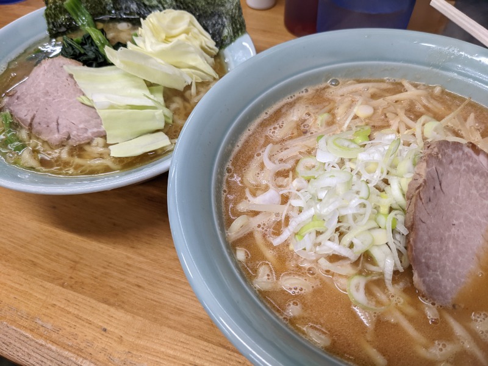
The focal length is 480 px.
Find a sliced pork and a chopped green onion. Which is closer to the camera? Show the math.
Sliced pork: pixel (53, 106), depth ≈ 35.9 cm
Chopped green onion: pixel (343, 147), depth ≈ 28.6 cm
Compare the depths: 28.6 < 35.9
Answer: chopped green onion
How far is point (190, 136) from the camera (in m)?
0.276
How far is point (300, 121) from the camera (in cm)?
32.6
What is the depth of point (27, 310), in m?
0.291
